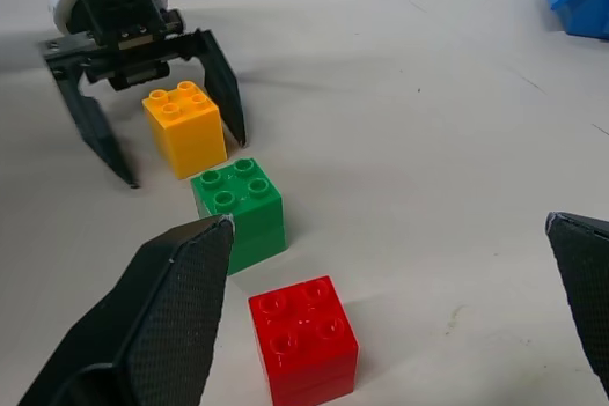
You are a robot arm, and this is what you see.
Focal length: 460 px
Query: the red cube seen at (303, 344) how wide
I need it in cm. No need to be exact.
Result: Approx. 3cm
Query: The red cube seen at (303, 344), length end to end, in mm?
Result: Approx. 43mm
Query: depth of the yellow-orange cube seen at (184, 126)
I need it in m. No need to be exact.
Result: Approx. 0.23m
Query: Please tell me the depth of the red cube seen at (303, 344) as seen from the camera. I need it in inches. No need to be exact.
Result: Approx. 6in
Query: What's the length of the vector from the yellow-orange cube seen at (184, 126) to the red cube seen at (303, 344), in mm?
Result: Approx. 132mm
